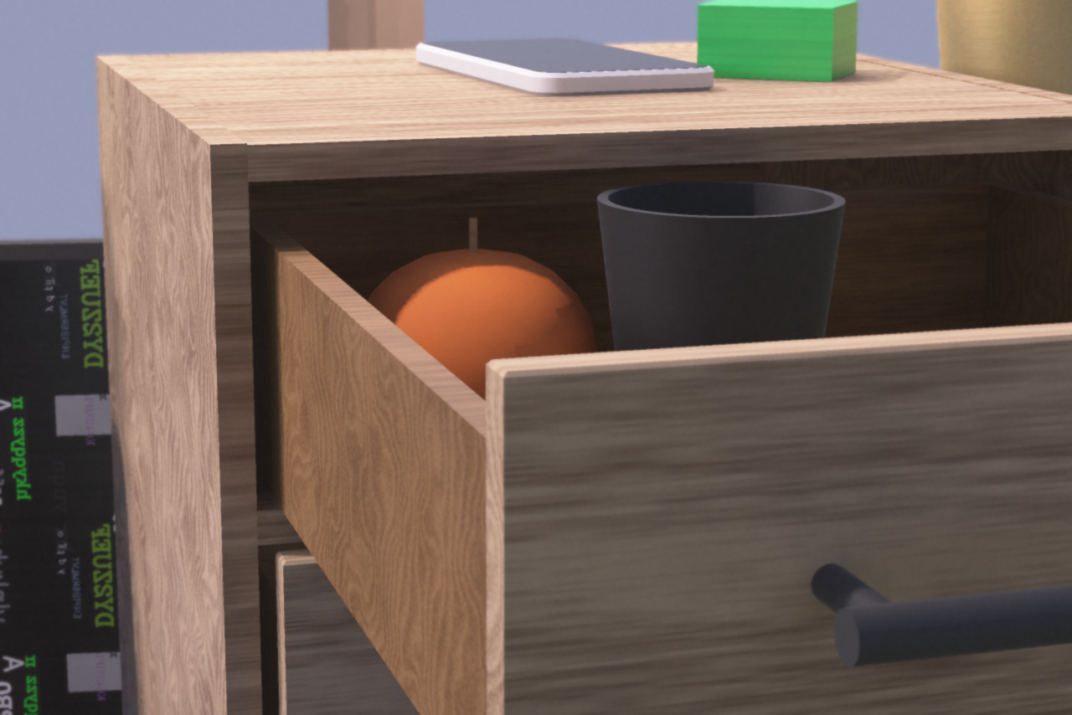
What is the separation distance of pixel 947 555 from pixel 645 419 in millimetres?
71

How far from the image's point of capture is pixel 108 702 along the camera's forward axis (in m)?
1.16

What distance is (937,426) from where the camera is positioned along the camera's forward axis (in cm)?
44.0

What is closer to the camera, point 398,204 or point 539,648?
point 539,648

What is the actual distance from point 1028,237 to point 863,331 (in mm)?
64

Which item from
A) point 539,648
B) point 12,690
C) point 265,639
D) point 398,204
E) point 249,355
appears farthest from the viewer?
point 12,690

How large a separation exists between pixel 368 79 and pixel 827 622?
0.42 m

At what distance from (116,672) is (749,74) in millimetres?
519

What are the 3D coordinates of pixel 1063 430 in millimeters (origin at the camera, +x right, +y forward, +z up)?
(105, 448, -15)

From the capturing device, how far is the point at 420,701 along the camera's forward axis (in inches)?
19.77

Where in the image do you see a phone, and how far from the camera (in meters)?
(564, 67), 0.780 meters

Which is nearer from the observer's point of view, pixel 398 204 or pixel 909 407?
pixel 909 407

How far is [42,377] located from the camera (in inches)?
44.21

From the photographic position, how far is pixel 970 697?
0.46m

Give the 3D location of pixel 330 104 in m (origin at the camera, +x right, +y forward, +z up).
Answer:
(-0.067, 0.740, 0.083)

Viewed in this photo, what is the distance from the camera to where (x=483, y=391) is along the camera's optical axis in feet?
2.10

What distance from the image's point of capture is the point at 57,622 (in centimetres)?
115.1

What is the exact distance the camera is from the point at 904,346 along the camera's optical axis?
435mm
